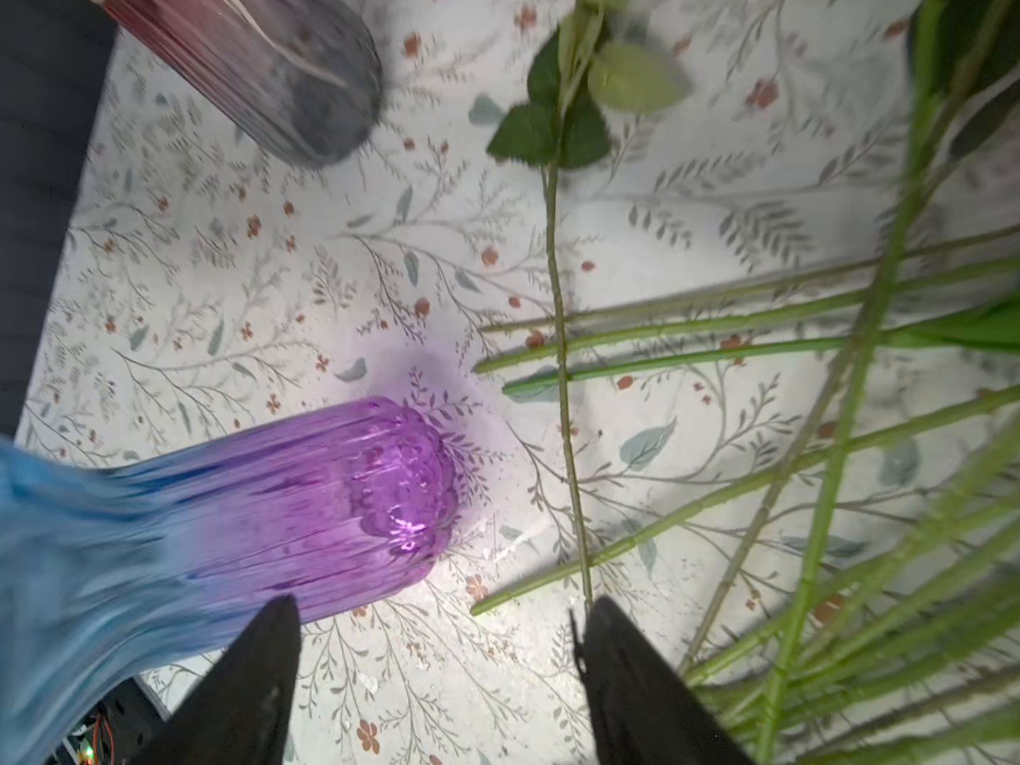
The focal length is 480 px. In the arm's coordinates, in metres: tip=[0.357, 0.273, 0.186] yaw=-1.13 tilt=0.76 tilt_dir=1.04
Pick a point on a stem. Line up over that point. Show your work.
Stem: pixel (983, 405)
Where the gripper would land: (594, 497)
Error right in the picture: about 0.146 m
Error up in the picture: about 0.042 m
Picture right, in the arm's axes = (cos(yaw), sin(yaw)) = (cos(-1.13), sin(-1.13)) = (0.427, -0.904)
Picture up, in the arm's axes = (-sin(yaw), cos(yaw)) = (0.904, 0.427)
Move = error right * picture right + error up * picture up = 0.146 * (0.427, -0.904) + 0.042 * (0.904, 0.427) = (0.100, -0.114) m
New position = tip + move = (0.357, 0.273) + (0.100, -0.114) = (0.457, 0.159) m
Length of the move = sqrt(0.100^2 + (-0.114)^2) = 0.152 m
Lined up before moving (within 0.02 m)? 0.152 >= 0.02, so no
